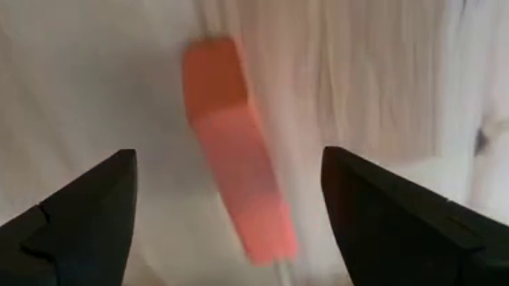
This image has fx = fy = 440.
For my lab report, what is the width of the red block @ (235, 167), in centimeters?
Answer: 1.4
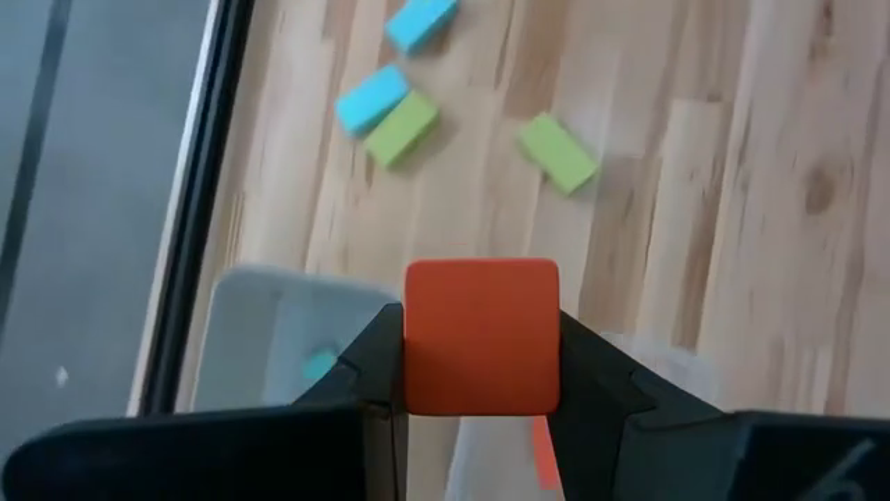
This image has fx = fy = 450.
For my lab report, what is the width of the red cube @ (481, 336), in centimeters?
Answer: 3.0
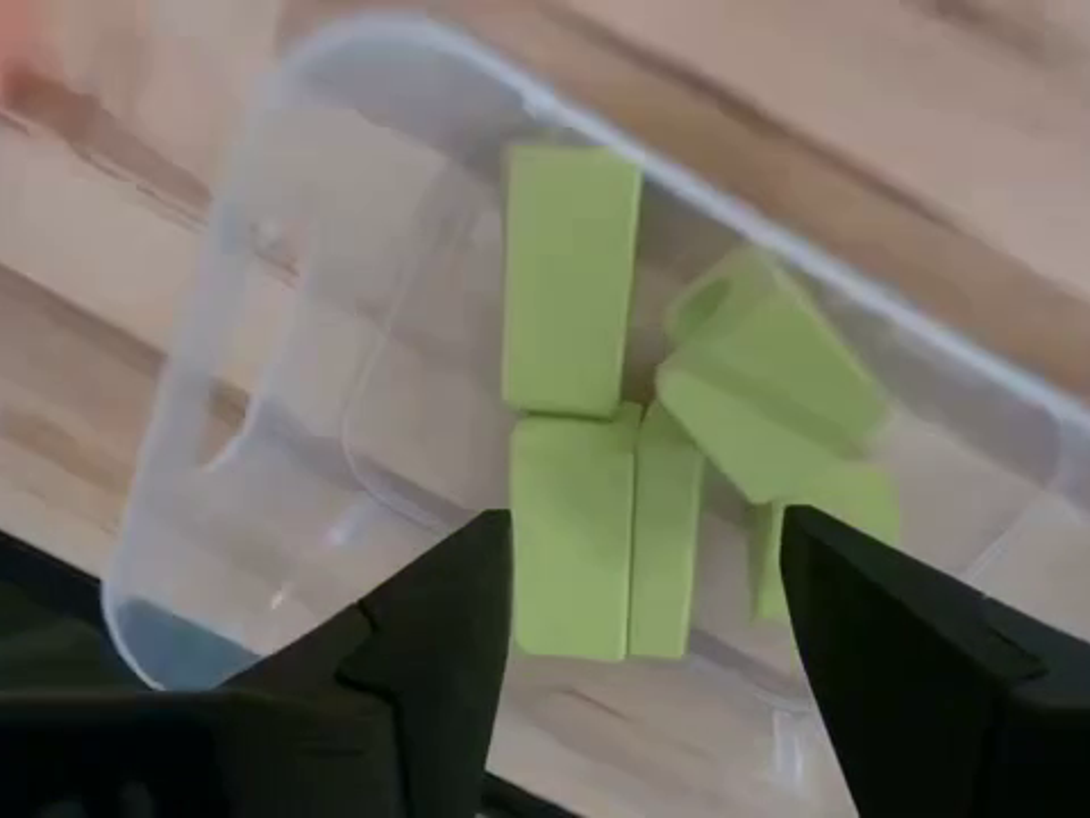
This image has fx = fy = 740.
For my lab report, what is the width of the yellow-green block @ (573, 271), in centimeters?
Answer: 2.9
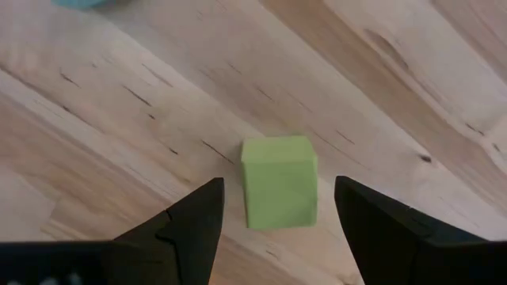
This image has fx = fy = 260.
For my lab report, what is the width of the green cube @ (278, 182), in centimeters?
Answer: 3.0
